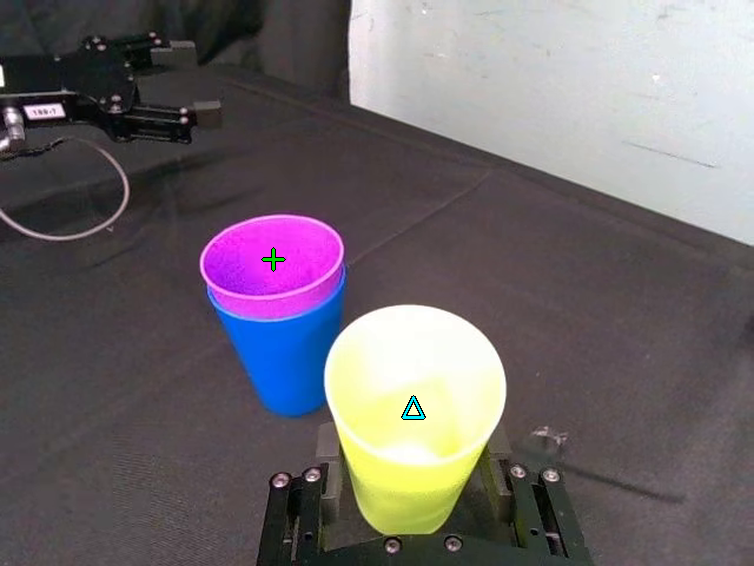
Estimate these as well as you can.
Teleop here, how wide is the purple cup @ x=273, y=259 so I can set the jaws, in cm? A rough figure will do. 6 cm.
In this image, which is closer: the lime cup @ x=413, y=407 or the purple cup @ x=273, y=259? The lime cup.
